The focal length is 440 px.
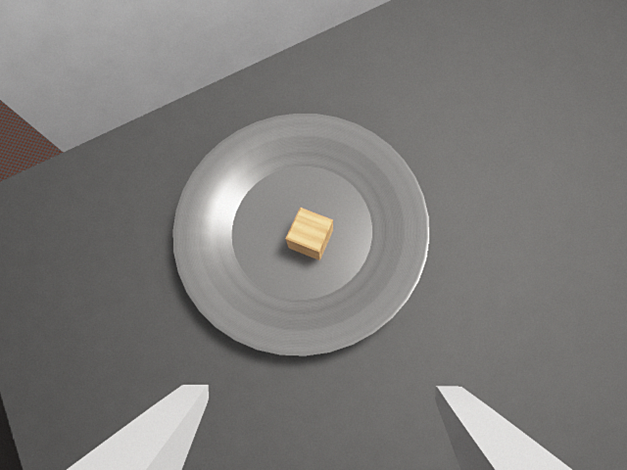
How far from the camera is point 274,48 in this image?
0.922 m

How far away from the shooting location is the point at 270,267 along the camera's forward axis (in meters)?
0.391

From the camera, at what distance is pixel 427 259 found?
39.0 centimetres

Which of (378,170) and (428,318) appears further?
(378,170)

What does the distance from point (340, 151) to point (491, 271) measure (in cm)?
17.7

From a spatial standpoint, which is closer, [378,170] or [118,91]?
[378,170]

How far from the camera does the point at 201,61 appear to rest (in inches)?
33.66

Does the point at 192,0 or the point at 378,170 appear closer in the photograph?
the point at 378,170

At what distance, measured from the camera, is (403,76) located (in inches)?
17.83

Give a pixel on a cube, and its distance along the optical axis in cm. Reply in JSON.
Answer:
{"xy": [310, 233], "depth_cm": 36.7}

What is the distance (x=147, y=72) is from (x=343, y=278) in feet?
2.110

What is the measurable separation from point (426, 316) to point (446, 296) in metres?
0.026

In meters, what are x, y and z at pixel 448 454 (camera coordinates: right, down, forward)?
(0.107, 0.174, 0.341)

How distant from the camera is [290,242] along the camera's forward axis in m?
0.373

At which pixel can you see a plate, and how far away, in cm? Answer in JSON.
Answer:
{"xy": [257, 218], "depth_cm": 40.6}

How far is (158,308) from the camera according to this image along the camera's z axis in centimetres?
38.8

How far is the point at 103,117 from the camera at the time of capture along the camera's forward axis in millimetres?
858

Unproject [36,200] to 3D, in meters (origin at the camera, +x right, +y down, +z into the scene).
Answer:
(-0.267, -0.033, 0.427)

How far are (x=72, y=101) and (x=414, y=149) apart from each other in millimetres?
662
